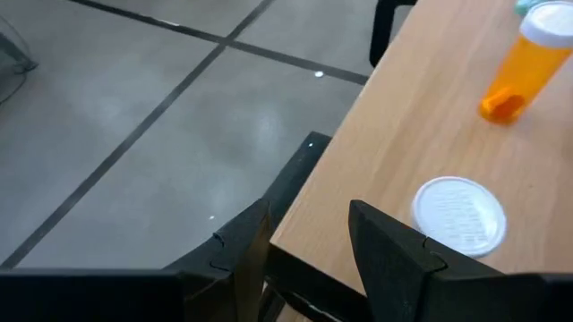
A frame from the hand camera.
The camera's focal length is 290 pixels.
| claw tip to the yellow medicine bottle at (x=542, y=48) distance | 0.130 m |
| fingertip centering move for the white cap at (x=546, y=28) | right by 0.103 m / up by 0.068 m |
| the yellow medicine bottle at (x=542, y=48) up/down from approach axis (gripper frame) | up by 0.060 m |
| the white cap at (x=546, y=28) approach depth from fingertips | 0.043 m |
